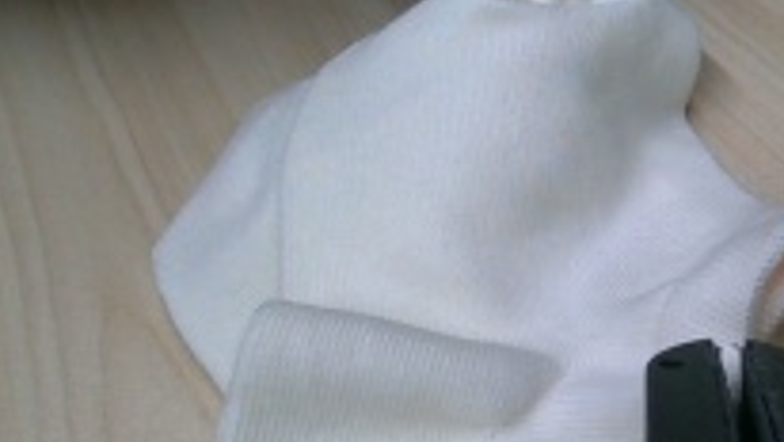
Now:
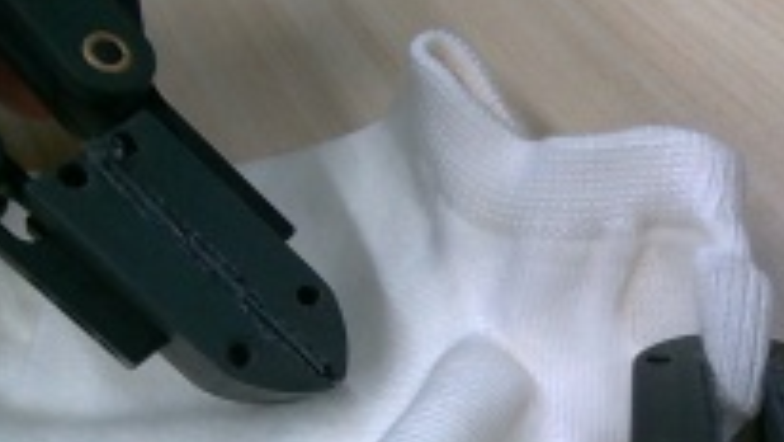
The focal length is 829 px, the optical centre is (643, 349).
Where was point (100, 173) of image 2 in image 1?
moved
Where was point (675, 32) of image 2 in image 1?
[747, 112]
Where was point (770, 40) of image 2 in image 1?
out of view
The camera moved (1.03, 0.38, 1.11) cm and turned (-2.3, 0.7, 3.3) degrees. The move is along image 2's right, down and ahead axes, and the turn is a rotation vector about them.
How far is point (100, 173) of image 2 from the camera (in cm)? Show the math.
In image 1: it moved, so can't triangulate
Depth ≈ 9.7 cm
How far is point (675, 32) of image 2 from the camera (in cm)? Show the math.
In image 1: (747, 112)
Lens distortion: small
Without the rotation = (747, 112) rotated by (2.3, -0.7, -3.3) degrees = (723, 71)
Disparity in x = 723 - 675 = 48 px
Pixels from centre = 723 - 643 = 80 px
Depth = (focal length × move right - pixels from centre × move ahead) / disparity = (829 × 1.03 - 80 × 1.11) / 48 = (853.87 - 88.8) / 48 = 765.07 / 48 = 15.9 cm
